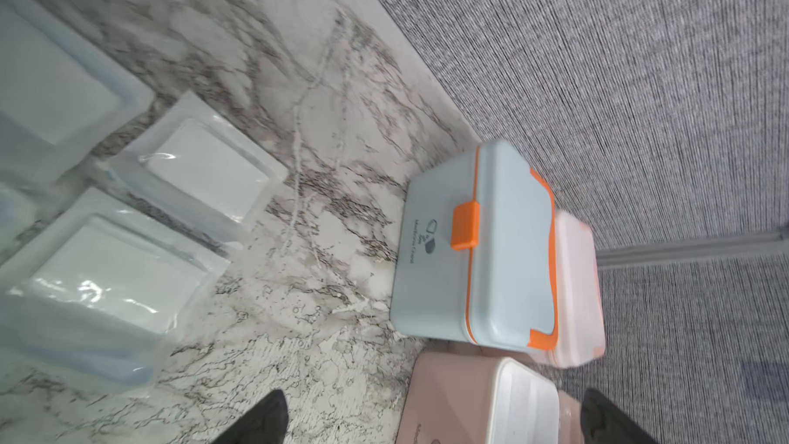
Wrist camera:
Measured at the fingertips, my distance to the orange clip at (466, 224) is 217 mm.
